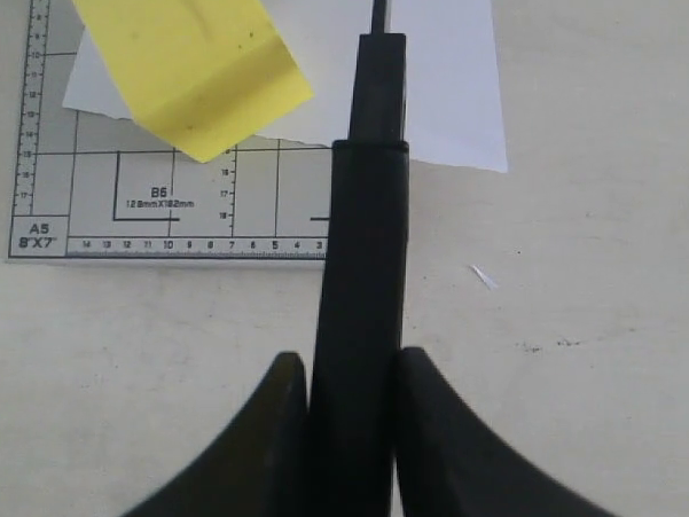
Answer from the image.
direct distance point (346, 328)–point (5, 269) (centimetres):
28
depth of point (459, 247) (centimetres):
28
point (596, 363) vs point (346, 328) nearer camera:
point (346, 328)
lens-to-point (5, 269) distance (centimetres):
32
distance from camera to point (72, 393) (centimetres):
30
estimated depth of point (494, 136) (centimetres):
28
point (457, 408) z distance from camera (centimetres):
9
